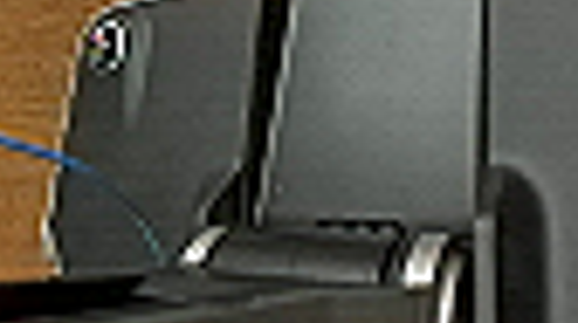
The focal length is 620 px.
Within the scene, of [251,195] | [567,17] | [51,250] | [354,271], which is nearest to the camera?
[354,271]

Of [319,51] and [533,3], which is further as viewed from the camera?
[319,51]

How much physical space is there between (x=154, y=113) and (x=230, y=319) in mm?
390

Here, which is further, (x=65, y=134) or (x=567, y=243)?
(x=65, y=134)

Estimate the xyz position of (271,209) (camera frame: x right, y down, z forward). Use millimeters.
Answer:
(-16, 41, 533)

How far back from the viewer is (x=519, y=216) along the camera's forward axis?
0.414 metres

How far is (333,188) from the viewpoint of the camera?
51.6cm

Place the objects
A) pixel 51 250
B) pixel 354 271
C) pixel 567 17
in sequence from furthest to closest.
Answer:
pixel 51 250
pixel 567 17
pixel 354 271

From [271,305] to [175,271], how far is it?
121 mm

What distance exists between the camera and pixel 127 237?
1.872 feet

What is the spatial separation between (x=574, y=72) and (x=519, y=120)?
0.046m

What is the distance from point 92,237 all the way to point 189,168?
0.127 meters

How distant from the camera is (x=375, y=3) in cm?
55.3

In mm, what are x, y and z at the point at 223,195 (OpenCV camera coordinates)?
(-56, 29, 529)

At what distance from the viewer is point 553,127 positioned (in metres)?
0.421

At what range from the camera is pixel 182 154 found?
56.1 cm

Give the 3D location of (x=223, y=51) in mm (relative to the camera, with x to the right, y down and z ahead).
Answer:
(-60, -101, 562)

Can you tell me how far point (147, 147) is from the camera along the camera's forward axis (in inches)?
22.89

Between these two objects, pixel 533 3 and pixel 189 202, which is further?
pixel 189 202

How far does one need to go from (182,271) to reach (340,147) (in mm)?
208

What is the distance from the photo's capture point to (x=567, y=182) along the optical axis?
411 millimetres

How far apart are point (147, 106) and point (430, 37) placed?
0.266 meters

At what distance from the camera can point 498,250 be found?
0.409 m
